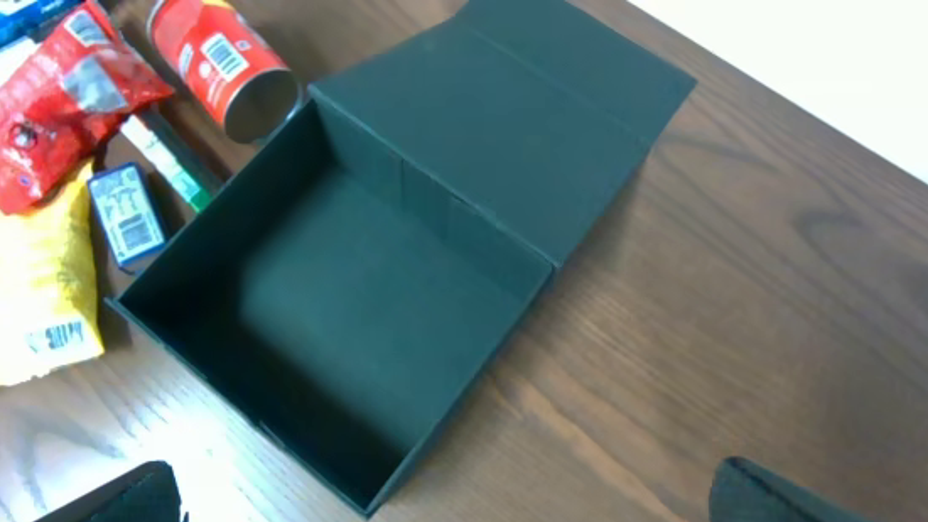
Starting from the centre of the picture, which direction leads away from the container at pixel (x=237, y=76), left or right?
Right.
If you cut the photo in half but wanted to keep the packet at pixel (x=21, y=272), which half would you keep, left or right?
Left.
